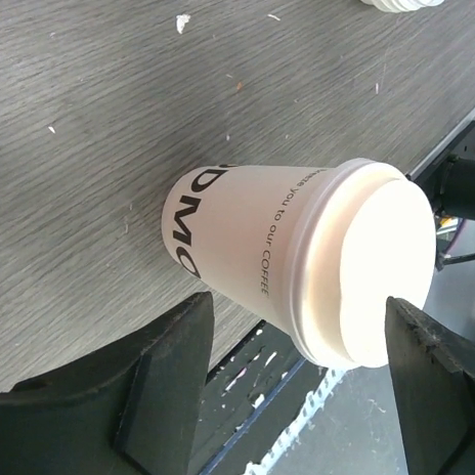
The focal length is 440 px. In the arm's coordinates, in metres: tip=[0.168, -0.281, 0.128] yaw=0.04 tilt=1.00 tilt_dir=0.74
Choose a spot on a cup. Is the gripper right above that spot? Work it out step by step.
Cup: pixel (306, 240)
Going straight down, the gripper lands at: (286, 297)
Gap right in the image ≈ 0.010 m
Gap up in the image ≈ 0.019 m
Image right, in the arm's axes = (cos(yaw), sin(yaw)) = (cos(0.04), sin(0.04)) = (0.999, 0.040)
Image up, in the arm's axes = (-sin(yaw), cos(yaw)) = (-0.040, 0.999)
Move = gap right × image right + gap up × image up = 0.010 × (0.999, 0.040) + 0.019 × (-0.040, 0.999) = (0.009, 0.019) m
Goal = tip + move = (0.168, -0.281) + (0.009, 0.019) = (0.177, -0.262) m
Length of the move = √(0.009² + 0.019²) = 0.021 m
Lined up (within 0.02 m)? 0.021 ≥ 0.02, so no
